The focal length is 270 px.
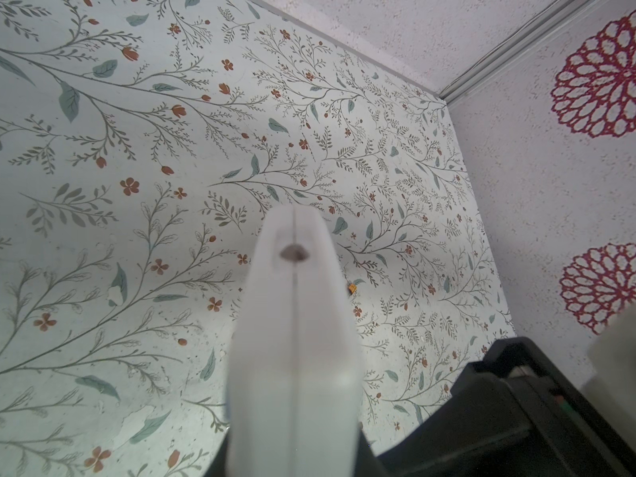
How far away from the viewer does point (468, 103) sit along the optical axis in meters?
0.754

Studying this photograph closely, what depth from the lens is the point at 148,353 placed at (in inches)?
8.65

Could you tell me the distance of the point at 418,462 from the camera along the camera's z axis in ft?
0.321

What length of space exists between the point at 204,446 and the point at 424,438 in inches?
8.34

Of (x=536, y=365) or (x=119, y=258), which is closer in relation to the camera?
(x=536, y=365)

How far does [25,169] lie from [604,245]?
34.01 inches

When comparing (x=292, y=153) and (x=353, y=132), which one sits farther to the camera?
(x=353, y=132)

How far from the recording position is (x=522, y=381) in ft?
0.365

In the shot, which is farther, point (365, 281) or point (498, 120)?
point (498, 120)

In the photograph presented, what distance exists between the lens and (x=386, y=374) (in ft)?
1.207

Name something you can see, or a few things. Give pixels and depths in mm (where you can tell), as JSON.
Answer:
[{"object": "remote control", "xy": [294, 330]}, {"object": "small whitish fleck", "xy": [116, 294], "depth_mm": 216}]

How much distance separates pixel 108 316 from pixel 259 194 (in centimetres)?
19.2

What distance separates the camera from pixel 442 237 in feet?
1.787

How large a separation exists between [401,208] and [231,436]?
0.473 meters

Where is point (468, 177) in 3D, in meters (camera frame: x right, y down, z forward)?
(0.366, -0.141, 0.691)

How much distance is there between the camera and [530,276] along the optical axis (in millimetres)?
642

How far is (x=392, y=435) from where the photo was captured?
0.348 metres

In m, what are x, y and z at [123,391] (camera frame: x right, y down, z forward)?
(-0.158, 0.116, 0.203)
